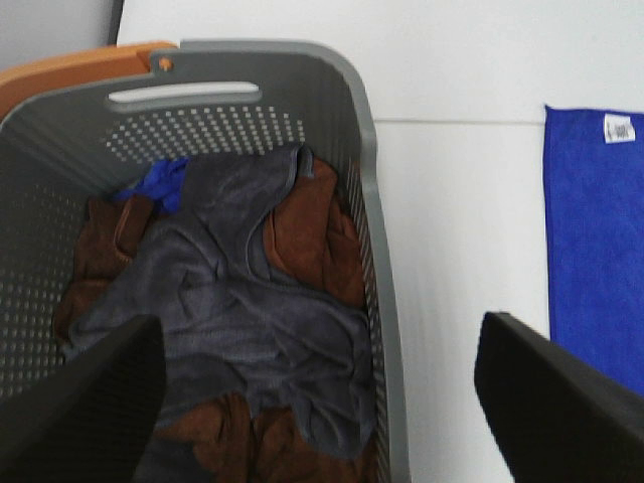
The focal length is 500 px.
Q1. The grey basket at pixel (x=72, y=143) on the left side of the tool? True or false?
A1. True.

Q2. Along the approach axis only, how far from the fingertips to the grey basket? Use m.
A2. Estimated 0.305 m.

